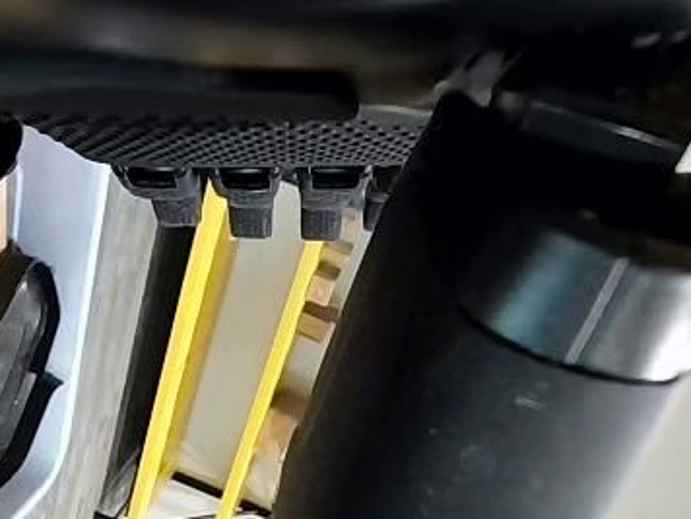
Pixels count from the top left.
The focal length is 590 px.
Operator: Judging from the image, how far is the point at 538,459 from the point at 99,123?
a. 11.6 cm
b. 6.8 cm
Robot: b. 6.8 cm
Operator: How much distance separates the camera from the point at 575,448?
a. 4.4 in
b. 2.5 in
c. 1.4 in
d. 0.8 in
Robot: b. 2.5 in
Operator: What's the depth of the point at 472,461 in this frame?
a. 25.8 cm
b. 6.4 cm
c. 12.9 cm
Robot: b. 6.4 cm
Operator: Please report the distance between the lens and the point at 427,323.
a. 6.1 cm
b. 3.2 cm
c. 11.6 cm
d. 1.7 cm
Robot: a. 6.1 cm
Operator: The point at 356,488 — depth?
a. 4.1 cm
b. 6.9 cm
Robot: b. 6.9 cm
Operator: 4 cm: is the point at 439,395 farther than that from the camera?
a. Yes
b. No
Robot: a. Yes
